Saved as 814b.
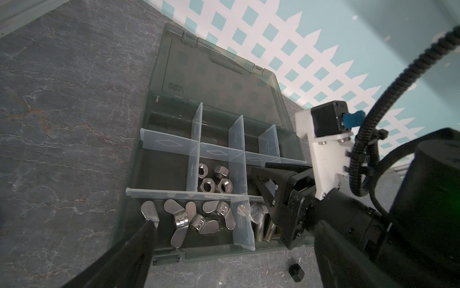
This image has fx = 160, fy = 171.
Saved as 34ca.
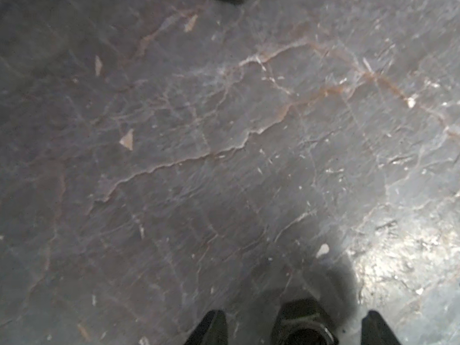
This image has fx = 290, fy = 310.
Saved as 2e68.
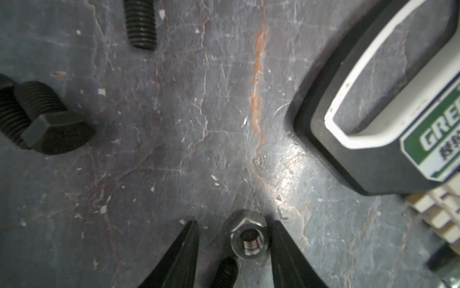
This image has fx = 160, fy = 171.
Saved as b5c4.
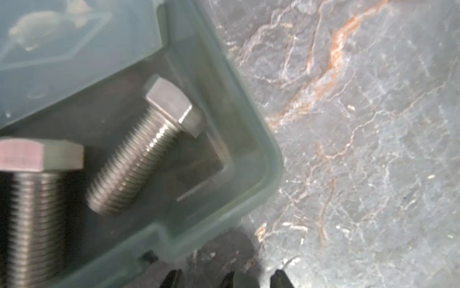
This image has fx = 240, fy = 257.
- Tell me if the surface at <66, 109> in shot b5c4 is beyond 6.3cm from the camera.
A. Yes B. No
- A.
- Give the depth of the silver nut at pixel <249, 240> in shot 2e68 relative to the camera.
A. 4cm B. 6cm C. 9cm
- C.
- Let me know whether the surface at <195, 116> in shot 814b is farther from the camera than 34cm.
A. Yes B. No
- B.
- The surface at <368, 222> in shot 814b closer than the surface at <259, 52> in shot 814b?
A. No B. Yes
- B.
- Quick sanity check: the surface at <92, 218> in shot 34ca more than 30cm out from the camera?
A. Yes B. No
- B.
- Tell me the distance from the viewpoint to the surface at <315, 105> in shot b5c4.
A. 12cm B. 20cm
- A.
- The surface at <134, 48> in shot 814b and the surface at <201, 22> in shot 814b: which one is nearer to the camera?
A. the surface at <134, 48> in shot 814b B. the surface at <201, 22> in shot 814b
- A.
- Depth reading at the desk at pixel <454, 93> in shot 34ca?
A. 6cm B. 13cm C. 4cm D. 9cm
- D.
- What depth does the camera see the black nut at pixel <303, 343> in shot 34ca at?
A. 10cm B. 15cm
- A.
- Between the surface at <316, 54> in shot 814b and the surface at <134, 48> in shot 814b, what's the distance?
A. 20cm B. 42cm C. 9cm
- B.
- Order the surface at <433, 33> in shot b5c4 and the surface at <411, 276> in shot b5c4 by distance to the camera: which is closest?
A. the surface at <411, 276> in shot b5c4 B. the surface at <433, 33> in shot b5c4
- A.
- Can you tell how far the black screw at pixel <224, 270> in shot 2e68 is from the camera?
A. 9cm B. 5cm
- A.
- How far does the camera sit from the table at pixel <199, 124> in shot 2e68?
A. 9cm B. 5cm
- A.
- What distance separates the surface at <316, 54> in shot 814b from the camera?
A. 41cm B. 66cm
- A.
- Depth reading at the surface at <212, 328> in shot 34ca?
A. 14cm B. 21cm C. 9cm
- C.
